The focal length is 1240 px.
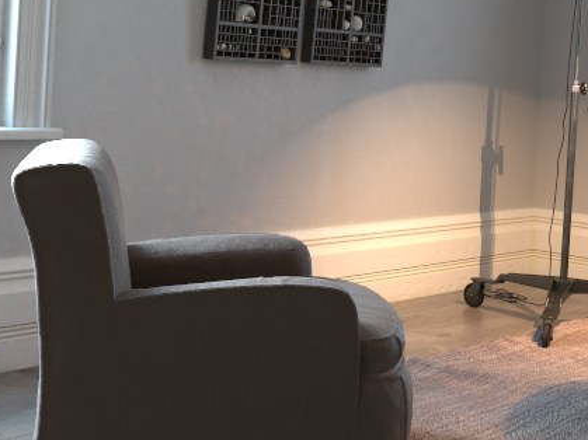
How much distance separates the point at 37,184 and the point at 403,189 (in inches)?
123

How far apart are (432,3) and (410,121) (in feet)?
1.81

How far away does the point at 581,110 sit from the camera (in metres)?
6.25

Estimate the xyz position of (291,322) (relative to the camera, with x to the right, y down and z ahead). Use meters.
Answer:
(-0.01, 0.22, 2.76)

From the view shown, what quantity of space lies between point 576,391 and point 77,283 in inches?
77.0

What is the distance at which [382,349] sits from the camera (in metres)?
2.82

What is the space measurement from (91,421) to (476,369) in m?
1.82

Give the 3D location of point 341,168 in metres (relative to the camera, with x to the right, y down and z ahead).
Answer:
(0.20, -0.22, 5.25)

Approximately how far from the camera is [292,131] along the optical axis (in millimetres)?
4979

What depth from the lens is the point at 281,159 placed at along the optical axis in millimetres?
4951

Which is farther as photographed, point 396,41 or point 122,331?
point 396,41

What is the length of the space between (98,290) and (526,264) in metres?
4.05

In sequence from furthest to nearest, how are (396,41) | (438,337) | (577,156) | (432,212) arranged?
(577,156), (432,212), (396,41), (438,337)

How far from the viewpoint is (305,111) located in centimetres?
502

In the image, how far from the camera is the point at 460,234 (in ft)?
19.5

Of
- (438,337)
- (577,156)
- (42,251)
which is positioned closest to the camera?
(42,251)

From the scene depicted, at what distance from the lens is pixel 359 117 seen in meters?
5.29

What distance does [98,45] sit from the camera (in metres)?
4.18

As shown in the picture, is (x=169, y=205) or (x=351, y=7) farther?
(x=351, y=7)

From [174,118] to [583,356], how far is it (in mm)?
1712

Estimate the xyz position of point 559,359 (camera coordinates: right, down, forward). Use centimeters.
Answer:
(95, 49, 453)

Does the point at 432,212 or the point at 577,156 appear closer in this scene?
the point at 432,212

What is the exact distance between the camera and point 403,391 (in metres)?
2.88
